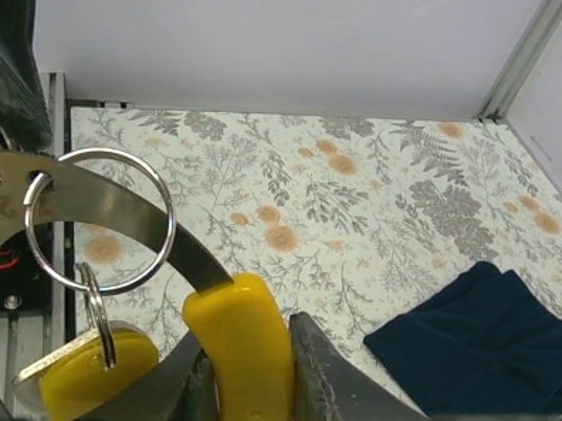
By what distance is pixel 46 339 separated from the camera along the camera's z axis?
1.620 ft

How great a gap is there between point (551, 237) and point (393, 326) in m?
0.34

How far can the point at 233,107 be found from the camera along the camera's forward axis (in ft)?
2.89

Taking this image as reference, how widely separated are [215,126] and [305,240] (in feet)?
0.74

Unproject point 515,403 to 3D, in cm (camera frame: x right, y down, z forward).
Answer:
(22.2, 18.2, 51.7)

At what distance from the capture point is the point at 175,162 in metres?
0.70

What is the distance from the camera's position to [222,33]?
0.79 metres

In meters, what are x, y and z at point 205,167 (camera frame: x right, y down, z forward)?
(-0.097, -0.053, 0.709)

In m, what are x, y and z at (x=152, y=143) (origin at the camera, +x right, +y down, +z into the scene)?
(-0.165, -0.085, 0.717)

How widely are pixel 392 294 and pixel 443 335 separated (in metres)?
0.09

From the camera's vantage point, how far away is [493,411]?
0.51 m

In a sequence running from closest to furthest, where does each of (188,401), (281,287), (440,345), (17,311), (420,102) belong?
(188,401) → (17,311) → (440,345) → (281,287) → (420,102)

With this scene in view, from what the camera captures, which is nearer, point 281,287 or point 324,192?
point 281,287

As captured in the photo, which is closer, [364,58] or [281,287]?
[281,287]

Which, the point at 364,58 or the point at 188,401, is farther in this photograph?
the point at 364,58

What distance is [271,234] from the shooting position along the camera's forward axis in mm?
653

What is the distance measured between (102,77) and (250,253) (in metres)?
0.36

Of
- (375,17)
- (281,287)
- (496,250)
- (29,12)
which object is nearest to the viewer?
(29,12)

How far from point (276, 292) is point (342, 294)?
0.08 metres

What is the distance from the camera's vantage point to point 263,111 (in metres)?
0.90

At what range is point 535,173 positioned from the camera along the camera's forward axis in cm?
88.2

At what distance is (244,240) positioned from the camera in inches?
25.04

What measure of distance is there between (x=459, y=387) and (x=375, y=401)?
483mm
